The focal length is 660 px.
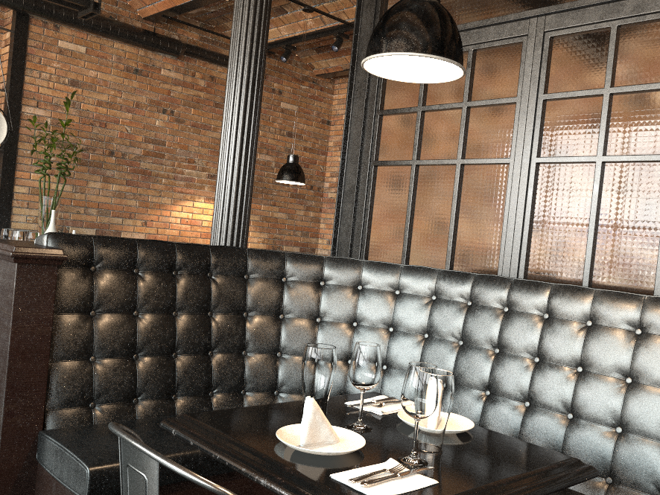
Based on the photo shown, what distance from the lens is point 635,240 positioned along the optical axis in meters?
2.78

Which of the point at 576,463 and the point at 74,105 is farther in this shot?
the point at 74,105

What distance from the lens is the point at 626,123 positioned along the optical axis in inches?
112

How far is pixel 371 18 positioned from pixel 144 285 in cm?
228

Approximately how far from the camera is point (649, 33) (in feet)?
9.19

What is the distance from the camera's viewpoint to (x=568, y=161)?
3.02 m

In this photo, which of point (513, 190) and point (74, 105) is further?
point (74, 105)

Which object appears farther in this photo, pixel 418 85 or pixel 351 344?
pixel 418 85

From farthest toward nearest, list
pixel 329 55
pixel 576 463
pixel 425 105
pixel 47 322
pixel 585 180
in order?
1. pixel 329 55
2. pixel 425 105
3. pixel 585 180
4. pixel 47 322
5. pixel 576 463

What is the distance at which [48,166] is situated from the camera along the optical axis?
654 cm

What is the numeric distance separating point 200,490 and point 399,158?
7.14 ft

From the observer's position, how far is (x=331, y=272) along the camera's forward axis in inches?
123

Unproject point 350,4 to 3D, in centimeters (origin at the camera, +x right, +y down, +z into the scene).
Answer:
(20, -238, 647)

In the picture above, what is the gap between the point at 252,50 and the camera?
11.6 feet

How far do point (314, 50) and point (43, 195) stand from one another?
3850mm

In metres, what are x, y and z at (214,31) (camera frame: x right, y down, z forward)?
(-1.38, -2.58, 7.93)

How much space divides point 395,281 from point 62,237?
1438mm

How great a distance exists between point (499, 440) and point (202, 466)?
1049 millimetres

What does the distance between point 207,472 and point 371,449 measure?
88 cm

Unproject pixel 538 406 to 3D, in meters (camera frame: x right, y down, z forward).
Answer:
(0.79, 0.60, 2.48)

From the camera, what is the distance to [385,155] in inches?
153

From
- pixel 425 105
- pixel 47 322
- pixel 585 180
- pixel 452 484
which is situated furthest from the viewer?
pixel 425 105

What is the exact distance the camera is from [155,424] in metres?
2.55
